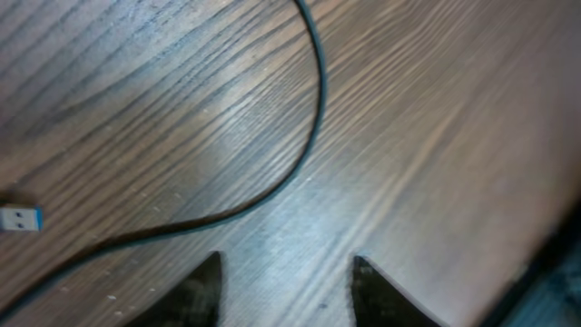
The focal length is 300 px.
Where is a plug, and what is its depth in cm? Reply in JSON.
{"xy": [21, 218], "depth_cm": 13.6}
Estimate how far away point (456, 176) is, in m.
0.242
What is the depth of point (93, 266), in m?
0.152
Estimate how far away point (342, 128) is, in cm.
19.3
